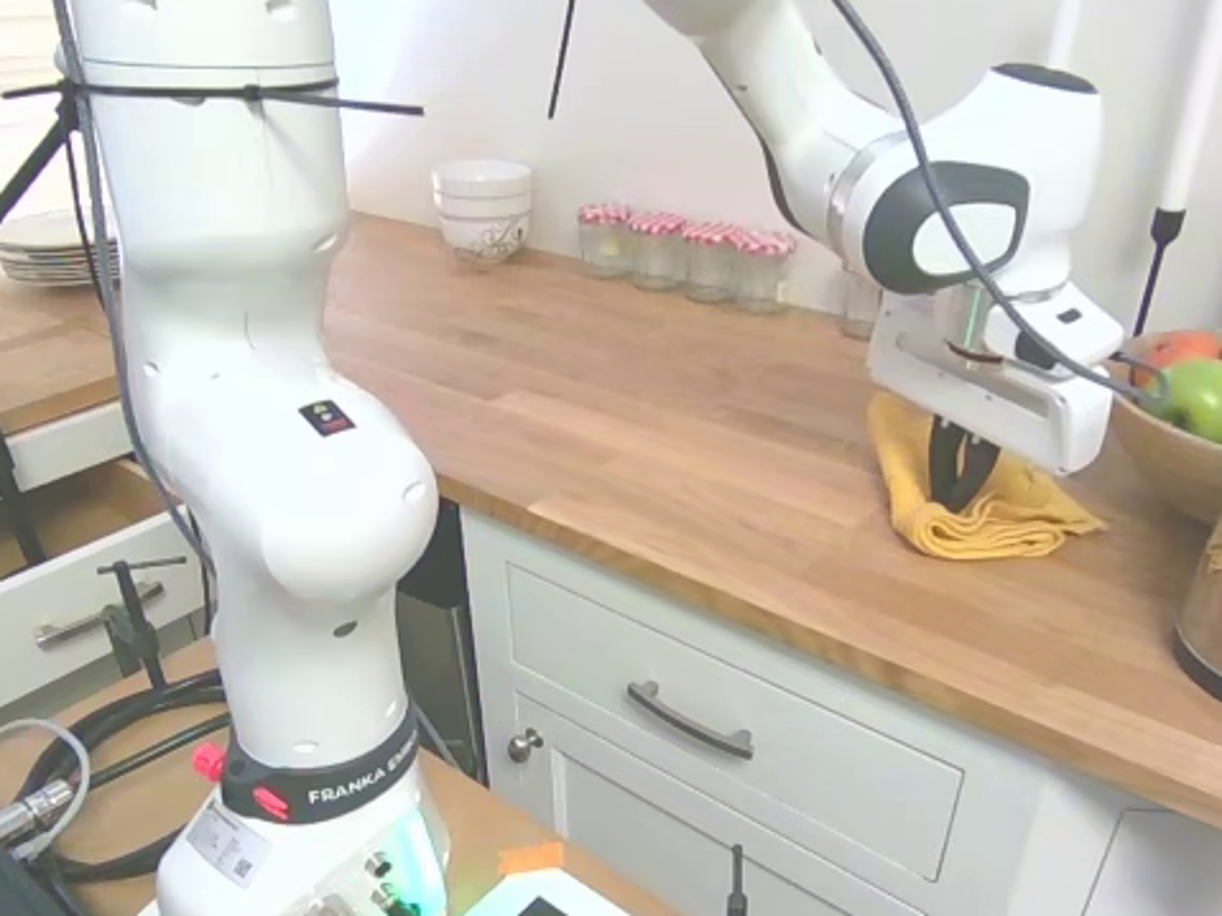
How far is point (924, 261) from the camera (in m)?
0.622
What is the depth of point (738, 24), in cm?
53.9
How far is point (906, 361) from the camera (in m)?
0.791
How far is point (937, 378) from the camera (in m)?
0.771
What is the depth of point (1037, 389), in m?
0.695
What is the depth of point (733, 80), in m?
0.645
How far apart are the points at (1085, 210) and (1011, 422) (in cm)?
15.0
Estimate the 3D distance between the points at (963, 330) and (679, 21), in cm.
30.1
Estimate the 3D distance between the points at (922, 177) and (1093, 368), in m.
0.184
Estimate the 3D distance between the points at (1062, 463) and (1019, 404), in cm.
5.2
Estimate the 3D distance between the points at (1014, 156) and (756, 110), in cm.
16.7
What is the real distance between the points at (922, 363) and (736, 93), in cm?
25.5
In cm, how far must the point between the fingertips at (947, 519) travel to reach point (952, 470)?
5.1
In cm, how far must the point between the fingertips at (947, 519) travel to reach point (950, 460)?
6.2
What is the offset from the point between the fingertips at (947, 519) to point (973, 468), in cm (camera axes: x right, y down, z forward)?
0.0, -3.8, -5.8
